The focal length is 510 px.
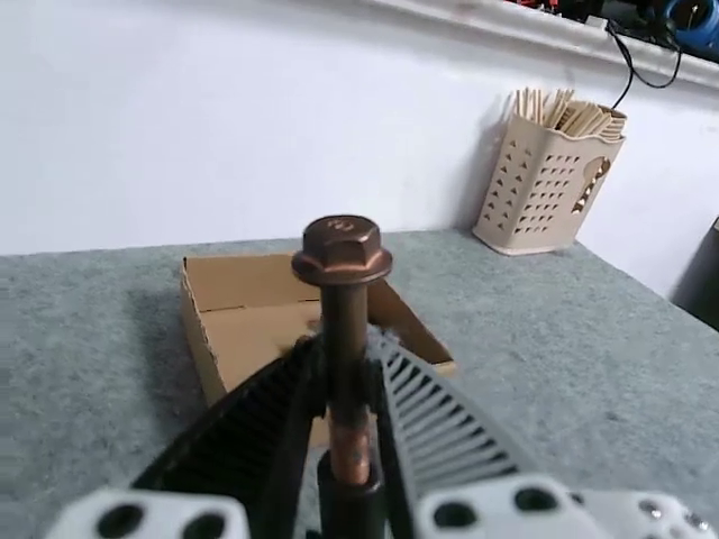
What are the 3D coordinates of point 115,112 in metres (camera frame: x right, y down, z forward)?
(-0.190, -0.121, 0.395)

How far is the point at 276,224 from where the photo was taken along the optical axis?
0.526m

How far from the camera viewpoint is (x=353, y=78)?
48.1 cm

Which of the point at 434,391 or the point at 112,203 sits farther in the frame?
the point at 112,203

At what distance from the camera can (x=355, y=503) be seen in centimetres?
12.6

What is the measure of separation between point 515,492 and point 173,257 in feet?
1.404

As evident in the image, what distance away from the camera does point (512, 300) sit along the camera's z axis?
53.3 centimetres

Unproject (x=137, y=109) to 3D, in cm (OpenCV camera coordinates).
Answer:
(-17.6, -12.6, 40.2)

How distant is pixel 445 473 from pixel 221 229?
44.2cm

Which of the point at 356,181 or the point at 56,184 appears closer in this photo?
the point at 56,184

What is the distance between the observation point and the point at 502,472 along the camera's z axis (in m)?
0.086

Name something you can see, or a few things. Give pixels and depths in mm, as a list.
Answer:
- white wall (170,112): 416 mm

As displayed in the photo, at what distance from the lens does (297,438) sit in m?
0.100

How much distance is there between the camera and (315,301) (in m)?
0.446

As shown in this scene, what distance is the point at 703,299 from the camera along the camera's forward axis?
1.195 m

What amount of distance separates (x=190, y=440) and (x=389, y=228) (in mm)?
528

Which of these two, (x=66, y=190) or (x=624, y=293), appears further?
(x=624, y=293)

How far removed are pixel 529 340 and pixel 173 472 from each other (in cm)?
43.4
